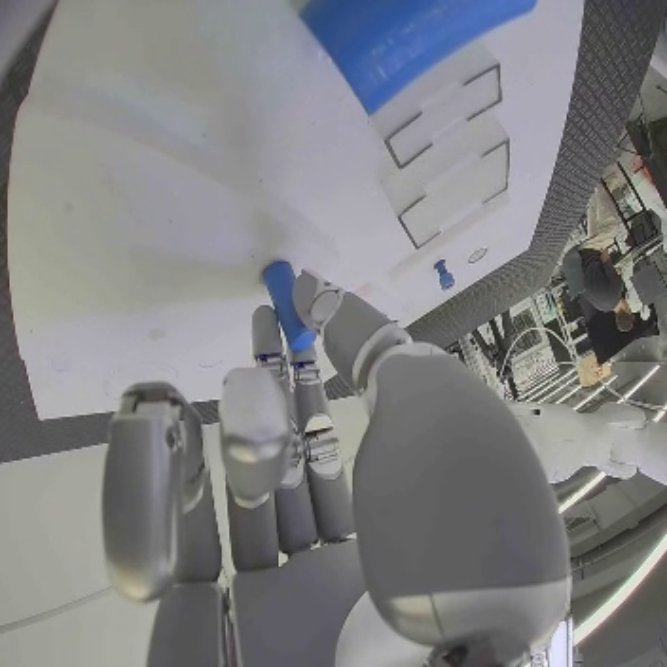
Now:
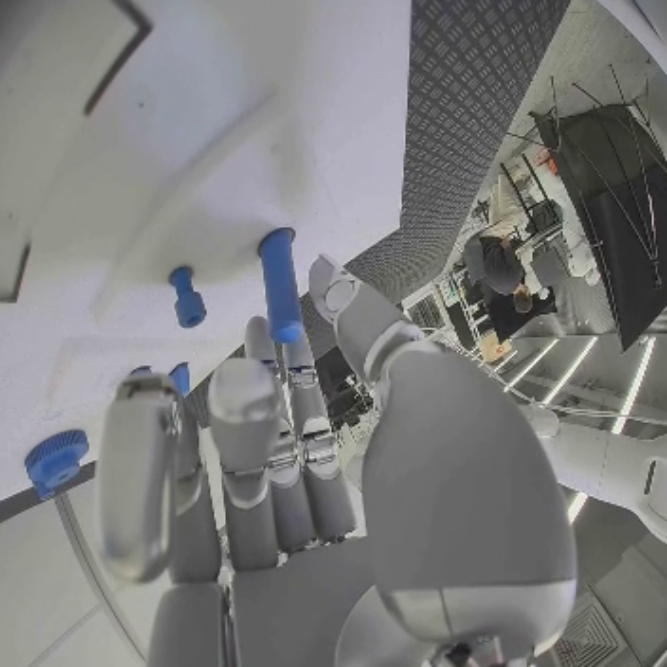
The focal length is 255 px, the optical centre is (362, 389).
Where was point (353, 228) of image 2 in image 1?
[506, 248]
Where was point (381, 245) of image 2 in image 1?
[515, 259]
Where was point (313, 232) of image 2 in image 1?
[490, 249]
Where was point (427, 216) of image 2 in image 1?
[544, 240]
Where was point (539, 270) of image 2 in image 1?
[639, 286]
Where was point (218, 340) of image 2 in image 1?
[415, 309]
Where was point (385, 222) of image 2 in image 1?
[522, 245]
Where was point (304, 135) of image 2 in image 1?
[505, 205]
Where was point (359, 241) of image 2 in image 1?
[506, 256]
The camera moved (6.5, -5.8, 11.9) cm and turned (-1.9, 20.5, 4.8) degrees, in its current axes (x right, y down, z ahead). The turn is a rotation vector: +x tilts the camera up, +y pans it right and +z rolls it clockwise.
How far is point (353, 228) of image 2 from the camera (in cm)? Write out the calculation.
In image 1: (506, 248)
Lens distortion: too large to triangulate
Depth ≈ 17.0 cm
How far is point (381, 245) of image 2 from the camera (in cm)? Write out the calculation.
In image 1: (515, 259)
Lens distortion: too large to triangulate
Depth ≈ 23.8 cm
